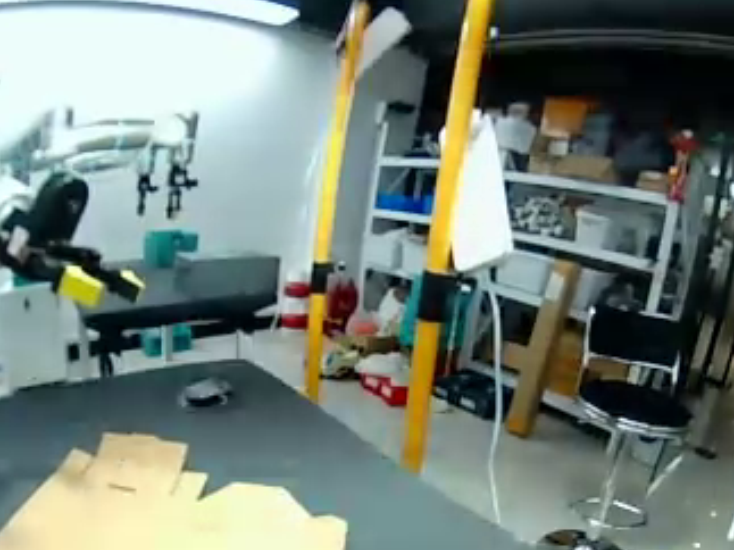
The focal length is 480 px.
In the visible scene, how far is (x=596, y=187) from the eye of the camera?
7.632 ft

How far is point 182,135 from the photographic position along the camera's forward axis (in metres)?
1.420

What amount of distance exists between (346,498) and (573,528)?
1.502 metres

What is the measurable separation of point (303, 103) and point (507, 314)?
229.0 cm

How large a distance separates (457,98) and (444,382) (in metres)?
2.316

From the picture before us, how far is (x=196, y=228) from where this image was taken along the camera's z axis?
10.810 ft

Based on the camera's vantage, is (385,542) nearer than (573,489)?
Yes

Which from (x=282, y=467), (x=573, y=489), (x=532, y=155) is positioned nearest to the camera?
(x=282, y=467)

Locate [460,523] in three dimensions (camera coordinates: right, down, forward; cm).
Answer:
(10.0, 28.2, 48.2)

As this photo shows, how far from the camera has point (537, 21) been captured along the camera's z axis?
113.82 inches

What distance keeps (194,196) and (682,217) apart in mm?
3053

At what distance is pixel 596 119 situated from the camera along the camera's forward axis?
2.408 meters

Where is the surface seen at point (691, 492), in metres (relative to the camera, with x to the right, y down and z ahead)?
(1.607, 1.036, 1.782)

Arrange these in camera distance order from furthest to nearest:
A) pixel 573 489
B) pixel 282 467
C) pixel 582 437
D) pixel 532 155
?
pixel 532 155, pixel 582 437, pixel 573 489, pixel 282 467

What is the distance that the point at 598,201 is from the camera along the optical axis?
101.80 inches

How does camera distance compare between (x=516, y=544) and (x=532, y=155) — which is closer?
(x=516, y=544)

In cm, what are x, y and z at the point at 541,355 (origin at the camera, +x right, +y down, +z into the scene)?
(91.0, 40.9, 233.7)

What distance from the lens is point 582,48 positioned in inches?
116.91

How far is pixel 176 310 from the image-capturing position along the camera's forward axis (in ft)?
4.693

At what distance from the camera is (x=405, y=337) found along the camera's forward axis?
2883mm

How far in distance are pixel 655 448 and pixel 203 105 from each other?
363.2cm

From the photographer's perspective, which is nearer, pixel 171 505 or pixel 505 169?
pixel 171 505

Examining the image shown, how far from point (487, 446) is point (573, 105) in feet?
6.718
